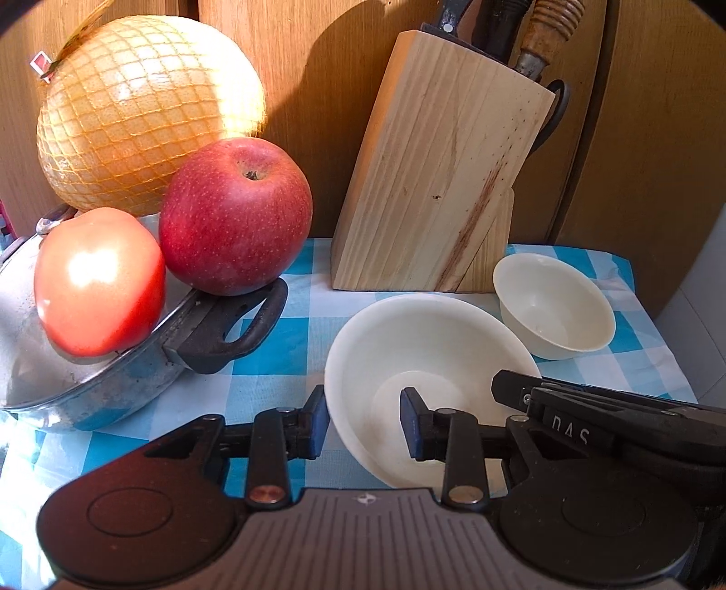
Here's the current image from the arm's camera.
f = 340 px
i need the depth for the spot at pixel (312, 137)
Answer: Around 26.4 cm
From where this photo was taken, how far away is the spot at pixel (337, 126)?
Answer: Around 25.9 cm
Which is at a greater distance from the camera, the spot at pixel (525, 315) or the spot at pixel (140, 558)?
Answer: The spot at pixel (525, 315)
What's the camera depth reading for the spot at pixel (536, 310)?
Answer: Around 27.6 cm
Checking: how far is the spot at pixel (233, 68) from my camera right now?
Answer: Around 14.7 cm
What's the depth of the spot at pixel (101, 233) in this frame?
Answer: Around 10.2 cm
